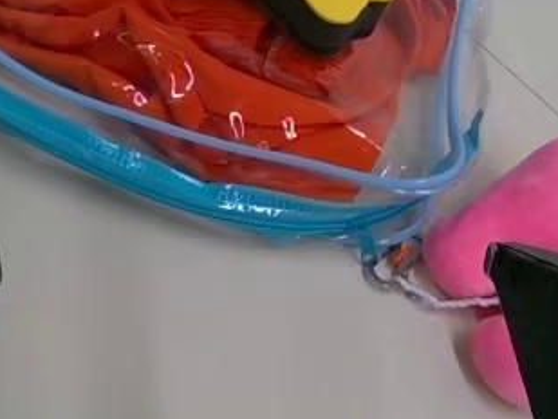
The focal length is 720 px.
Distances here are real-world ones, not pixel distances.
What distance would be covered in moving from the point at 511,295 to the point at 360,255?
0.549ft

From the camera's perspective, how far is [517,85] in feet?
1.174

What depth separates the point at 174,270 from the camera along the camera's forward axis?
0.791 ft

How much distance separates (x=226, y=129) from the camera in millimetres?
250

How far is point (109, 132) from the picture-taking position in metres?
0.245

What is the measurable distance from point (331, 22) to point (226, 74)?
42mm

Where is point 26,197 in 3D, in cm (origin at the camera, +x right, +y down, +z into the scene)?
(-8.7, -0.4, 24.0)

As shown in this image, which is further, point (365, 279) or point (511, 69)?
point (511, 69)

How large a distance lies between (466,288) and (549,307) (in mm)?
173

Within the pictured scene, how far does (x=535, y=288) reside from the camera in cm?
9.3

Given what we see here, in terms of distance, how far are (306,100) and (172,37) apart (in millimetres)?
54

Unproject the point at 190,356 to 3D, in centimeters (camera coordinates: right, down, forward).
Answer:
(-2.8, 4.7, 22.6)

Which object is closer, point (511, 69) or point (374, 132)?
point (374, 132)

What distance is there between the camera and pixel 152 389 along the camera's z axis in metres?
0.216

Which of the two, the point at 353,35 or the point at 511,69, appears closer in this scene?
the point at 353,35

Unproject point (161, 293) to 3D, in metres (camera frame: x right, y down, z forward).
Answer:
(-0.039, 0.028, 0.235)

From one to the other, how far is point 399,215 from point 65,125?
12.4cm

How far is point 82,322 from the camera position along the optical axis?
221 millimetres

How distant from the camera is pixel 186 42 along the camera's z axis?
0.845ft

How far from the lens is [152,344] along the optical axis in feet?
0.736

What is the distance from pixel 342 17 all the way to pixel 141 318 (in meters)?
0.128
